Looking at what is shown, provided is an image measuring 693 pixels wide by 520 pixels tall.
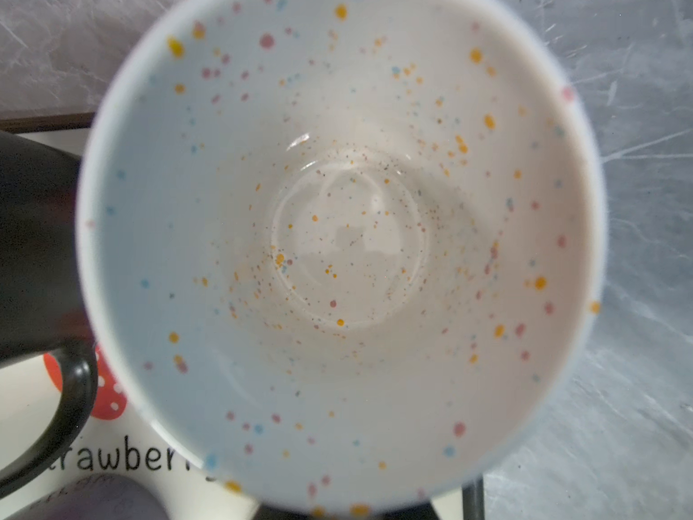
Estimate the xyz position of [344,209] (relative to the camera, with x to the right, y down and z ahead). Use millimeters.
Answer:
(-1, -21, 133)

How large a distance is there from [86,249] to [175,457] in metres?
0.148

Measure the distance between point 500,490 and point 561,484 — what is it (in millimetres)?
28

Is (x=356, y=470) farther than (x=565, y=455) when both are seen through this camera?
No

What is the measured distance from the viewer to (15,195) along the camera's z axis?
91mm

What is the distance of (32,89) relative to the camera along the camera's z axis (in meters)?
0.167

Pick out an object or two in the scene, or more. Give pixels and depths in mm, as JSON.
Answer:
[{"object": "speckled white mug", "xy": [342, 240], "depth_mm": 135}]

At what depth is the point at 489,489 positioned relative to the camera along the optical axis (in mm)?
148

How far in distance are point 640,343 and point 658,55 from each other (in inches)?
4.99

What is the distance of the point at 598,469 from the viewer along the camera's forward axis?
0.470 feet

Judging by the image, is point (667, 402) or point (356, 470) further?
point (667, 402)

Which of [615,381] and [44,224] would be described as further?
[615,381]

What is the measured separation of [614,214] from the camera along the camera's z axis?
0.139 m

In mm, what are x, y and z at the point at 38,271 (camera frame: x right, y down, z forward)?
(-95, 3, 95)

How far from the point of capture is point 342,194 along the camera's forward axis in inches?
5.23

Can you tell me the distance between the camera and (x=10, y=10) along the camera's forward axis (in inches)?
6.57

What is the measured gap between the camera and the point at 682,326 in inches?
5.42

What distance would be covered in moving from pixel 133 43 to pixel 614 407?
29.7 cm
